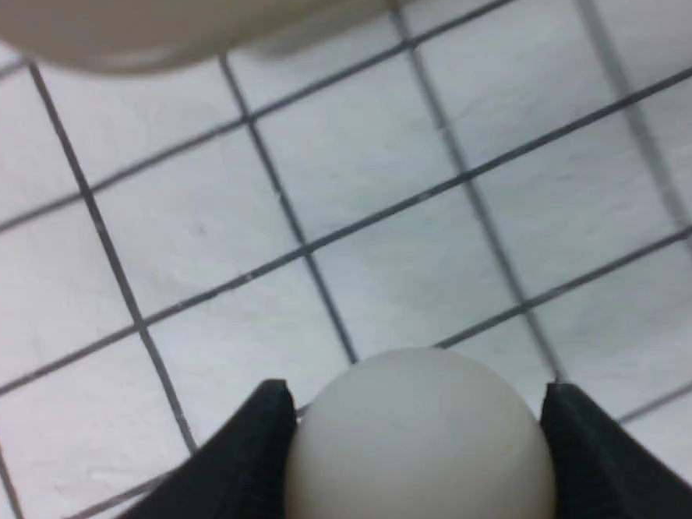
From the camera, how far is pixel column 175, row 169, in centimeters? 20.2 centimetres
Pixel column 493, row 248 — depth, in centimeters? 19.3 centimetres
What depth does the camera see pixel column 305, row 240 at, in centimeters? 19.8 centimetres
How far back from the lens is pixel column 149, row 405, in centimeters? 19.4 centimetres
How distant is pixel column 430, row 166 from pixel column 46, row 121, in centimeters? 10.9 centimetres
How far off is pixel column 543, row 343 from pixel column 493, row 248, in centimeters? 3.0 centimetres
